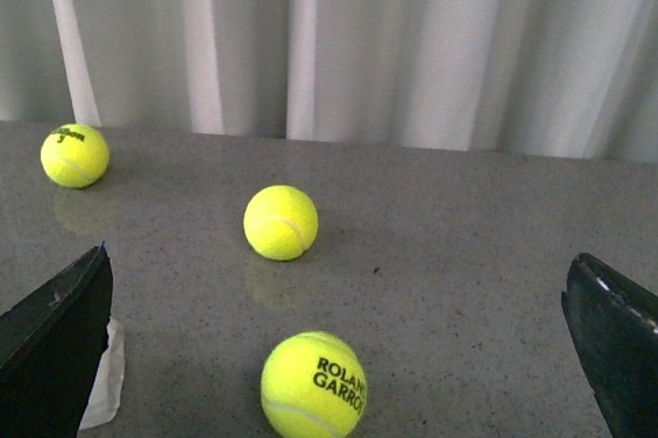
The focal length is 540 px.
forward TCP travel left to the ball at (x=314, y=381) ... 13.1 cm
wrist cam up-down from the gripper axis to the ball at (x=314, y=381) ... 21.3 cm down
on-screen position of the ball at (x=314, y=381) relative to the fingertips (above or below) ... below
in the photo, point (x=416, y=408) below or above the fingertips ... below
